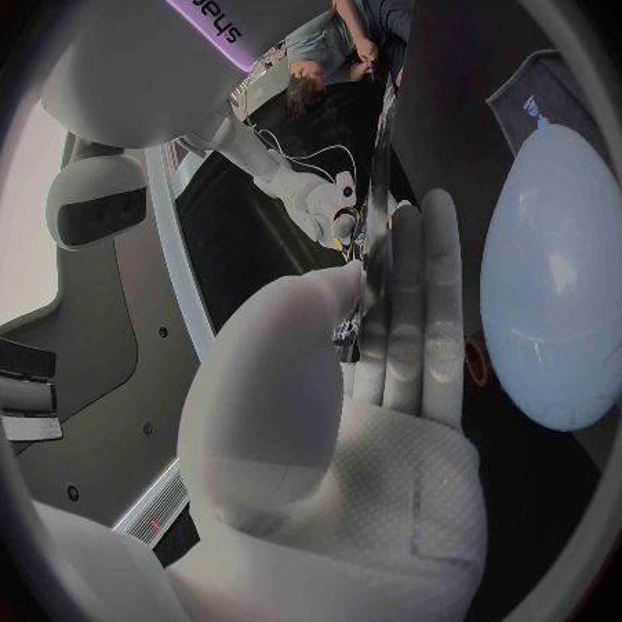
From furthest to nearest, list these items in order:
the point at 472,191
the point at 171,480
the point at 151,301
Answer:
the point at 151,301
the point at 171,480
the point at 472,191

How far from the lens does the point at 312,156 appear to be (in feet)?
3.906

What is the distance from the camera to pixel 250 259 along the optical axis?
1451 mm

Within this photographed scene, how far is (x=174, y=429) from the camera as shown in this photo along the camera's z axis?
1.023 m

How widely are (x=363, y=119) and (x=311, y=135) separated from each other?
15.93 inches

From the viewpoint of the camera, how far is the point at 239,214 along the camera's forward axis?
142.5 centimetres

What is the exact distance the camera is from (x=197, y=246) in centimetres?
160.1

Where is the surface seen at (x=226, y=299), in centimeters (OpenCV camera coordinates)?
(-75.3, -7.8, 156.4)

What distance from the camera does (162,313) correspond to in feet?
4.105

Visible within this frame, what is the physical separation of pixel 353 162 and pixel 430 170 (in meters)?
0.910

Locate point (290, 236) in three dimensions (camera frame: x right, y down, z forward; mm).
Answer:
(-158, -447, 1345)

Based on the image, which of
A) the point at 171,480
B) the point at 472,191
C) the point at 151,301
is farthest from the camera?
the point at 151,301

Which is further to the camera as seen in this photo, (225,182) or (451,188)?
(225,182)

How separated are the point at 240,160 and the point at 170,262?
61.46 inches

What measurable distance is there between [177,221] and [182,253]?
32.3 centimetres

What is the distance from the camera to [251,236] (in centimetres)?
142.3

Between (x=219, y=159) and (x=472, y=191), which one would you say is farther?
(x=219, y=159)

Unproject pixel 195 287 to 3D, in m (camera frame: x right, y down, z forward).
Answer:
(-1.128, -0.180, 1.603)

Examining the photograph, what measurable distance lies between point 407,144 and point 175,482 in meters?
1.858

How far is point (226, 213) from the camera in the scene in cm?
145.4

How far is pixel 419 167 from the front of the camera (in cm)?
41.6

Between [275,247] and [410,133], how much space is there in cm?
115.0

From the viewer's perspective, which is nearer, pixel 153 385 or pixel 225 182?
pixel 153 385
